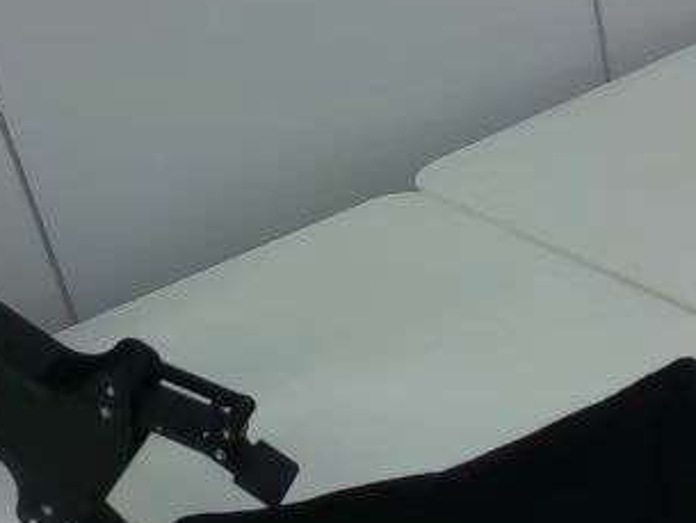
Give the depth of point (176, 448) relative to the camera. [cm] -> Approx. 64.2 centimetres.
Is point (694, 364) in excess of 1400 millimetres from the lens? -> No.
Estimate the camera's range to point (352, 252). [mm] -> Approx. 791 millimetres.
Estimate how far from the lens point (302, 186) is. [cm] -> Approx. 90.3 centimetres.
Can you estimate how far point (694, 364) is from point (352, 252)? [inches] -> Approx. 9.8 inches.
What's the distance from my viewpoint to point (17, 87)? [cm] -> Approx. 80.6 centimetres.
